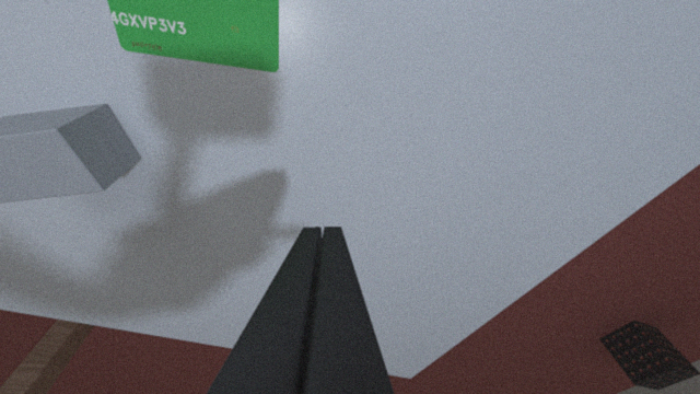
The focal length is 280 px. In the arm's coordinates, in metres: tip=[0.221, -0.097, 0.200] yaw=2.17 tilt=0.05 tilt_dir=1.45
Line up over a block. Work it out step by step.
Block: pixel (62, 152)
Spot straight below the gripper: (328, 123)
Error right in the image ≈ -0.138 m
Error up in the image ≈ 0.005 m (measured in the arm's xy plane; from this camera angle, the point appears below the landing spot)
Image right, in the arm's axes = (cos(yaw), sin(yaw)) = (cos(2.17), sin(2.17)) = (-0.564, 0.826)
Image up, in the arm's axes = (-sin(yaw), cos(yaw)) = (-0.826, -0.564)
Move = error right × image right + error up × image up = -0.138 × (-0.564, 0.826) + 0.005 × (-0.826, -0.564) = (0.074, -0.117) m
Target = tip + move = (0.221, -0.097) + (0.074, -0.117) = (0.295, -0.214) m
Distance to move = √(0.074² + (-0.117)²) = 0.138 m
Lined up before moving (within 0.02 m)? 0.138 ≥ 0.02, so no
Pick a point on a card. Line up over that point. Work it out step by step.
Card: pixel (201, 31)
Spot straight below the gripper: (328, 123)
Error right in the image ≈ -0.066 m
Error up in the image ≈ 0.055 m
Image right, in the arm's axes = (cos(yaw), sin(yaw)) = (cos(2.17), sin(2.17)) = (-0.564, 0.826)
Image up, in the arm's axes = (-sin(yaw), cos(yaw)) = (-0.826, -0.564)
Move = error right × image right + error up × image up = -0.066 × (-0.564, 0.826) + 0.055 × (-0.826, -0.564) = (-0.008, -0.086) m
Target = tip + move = (0.221, -0.097) + (-0.008, -0.086) = (0.213, -0.183) m
Distance to move = √((-0.008)² + (-0.086)²) = 0.086 m
Lined up before moving (within 0.02 m)? 0.086 ≥ 0.02, so no
